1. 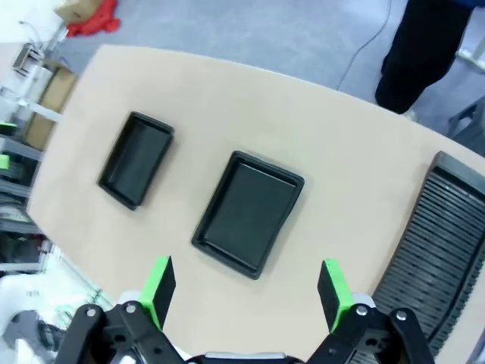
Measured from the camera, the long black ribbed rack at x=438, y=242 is 37 centimeters away.
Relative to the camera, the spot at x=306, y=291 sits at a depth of 44 centimeters.
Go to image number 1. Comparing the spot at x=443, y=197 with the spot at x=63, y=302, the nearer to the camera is the spot at x=443, y=197.
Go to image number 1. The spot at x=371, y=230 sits 43 centimeters from the camera.
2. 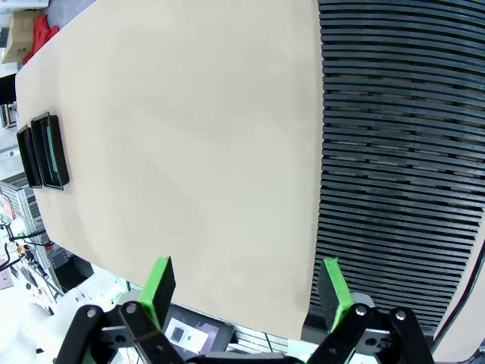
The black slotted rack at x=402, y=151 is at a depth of 22 centimeters.
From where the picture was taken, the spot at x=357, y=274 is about 28 centimeters away.
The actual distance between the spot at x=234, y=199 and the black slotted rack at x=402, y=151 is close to 21 centimeters.
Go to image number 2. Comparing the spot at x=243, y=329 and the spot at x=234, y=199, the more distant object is the spot at x=243, y=329.
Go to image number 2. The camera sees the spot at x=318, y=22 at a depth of 23 centimeters.
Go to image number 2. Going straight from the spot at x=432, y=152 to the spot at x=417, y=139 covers 2 centimeters.
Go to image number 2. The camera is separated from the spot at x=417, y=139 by 21 centimeters.
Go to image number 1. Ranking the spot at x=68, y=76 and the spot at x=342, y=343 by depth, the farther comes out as the spot at x=68, y=76.
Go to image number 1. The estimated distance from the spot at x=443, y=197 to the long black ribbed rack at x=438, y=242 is 8 centimeters.
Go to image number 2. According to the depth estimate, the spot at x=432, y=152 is 20 centimeters from the camera.
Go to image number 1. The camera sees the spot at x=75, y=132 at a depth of 66 centimeters.
